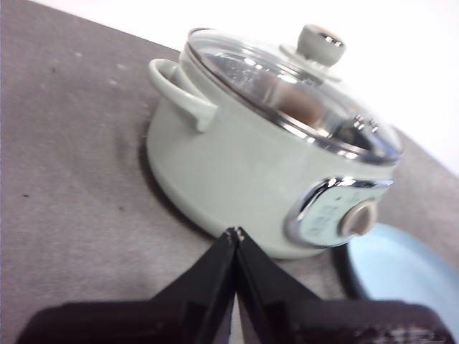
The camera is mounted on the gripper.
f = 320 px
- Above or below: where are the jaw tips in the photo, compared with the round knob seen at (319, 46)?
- In the photo, the jaw tips are below the round knob seen at (319, 46).
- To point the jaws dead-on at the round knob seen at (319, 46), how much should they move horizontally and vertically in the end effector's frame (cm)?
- It's 7.6 cm right and 7.5 cm up in the gripper's frame.
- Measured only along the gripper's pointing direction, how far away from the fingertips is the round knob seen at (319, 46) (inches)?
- It's 7.9 in.
